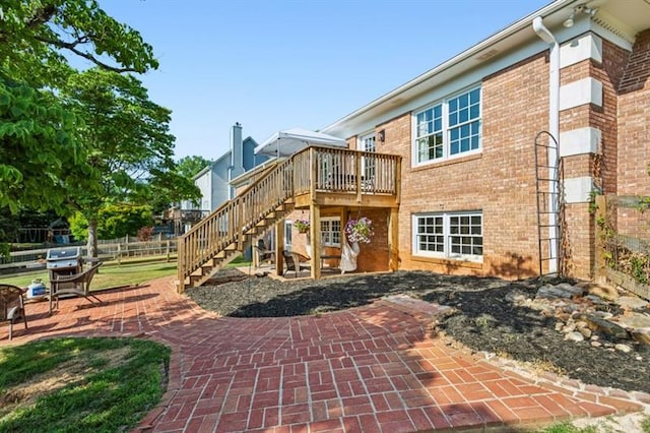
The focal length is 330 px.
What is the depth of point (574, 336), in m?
3.986
